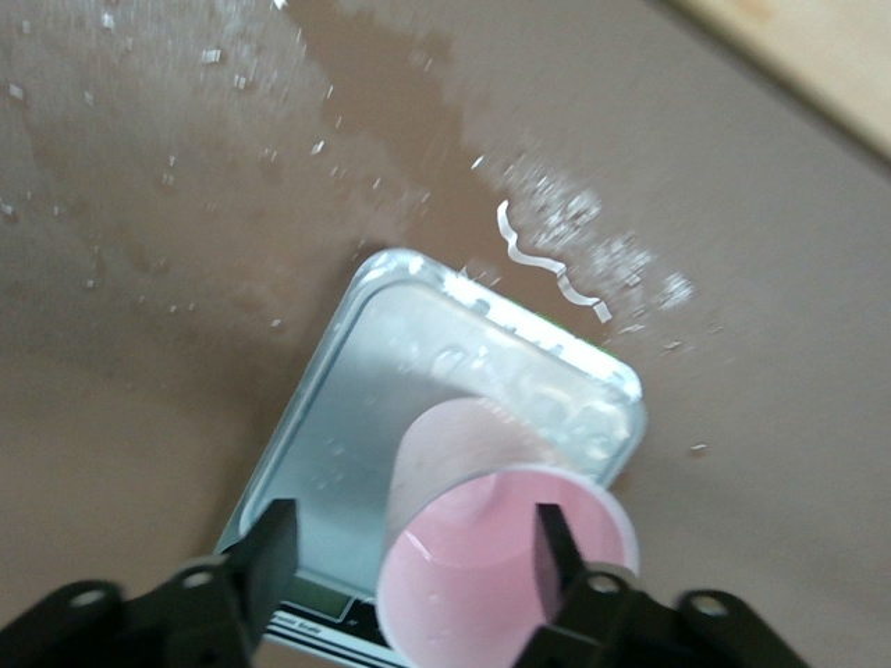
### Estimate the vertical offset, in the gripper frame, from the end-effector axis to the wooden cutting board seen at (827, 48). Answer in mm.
186 millimetres up

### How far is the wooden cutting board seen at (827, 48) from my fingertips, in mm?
approximately 275 millimetres

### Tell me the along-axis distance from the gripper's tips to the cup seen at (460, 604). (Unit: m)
approximately 0.017 metres

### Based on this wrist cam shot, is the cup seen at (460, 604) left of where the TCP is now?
no

